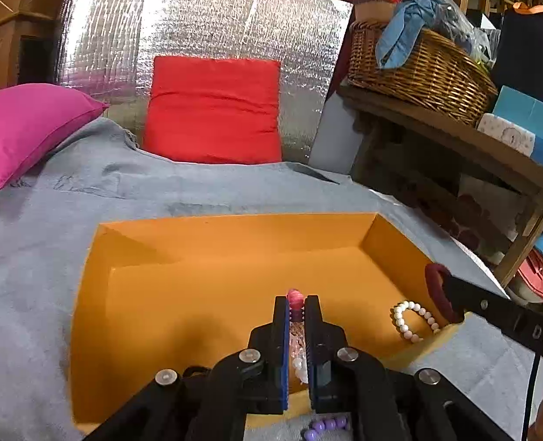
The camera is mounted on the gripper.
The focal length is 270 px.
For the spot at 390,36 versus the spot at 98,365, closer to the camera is the spot at 98,365.
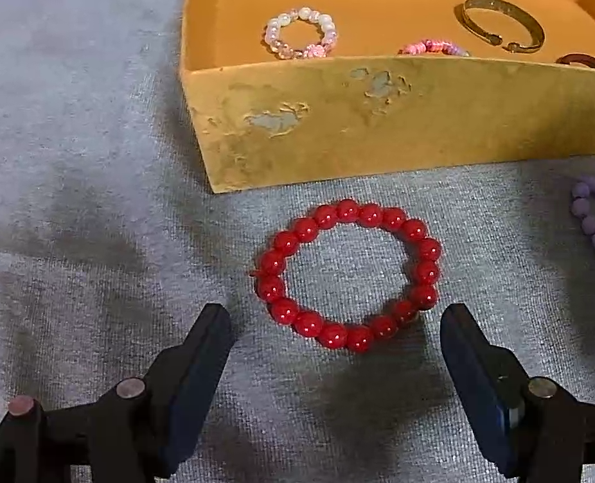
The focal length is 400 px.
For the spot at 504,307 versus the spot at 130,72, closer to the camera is the spot at 504,307.
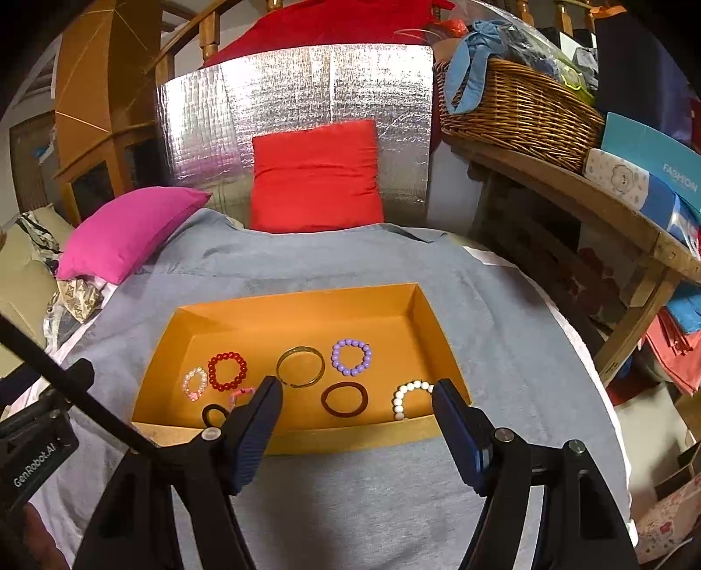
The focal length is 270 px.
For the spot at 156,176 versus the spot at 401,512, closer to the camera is the spot at 401,512.
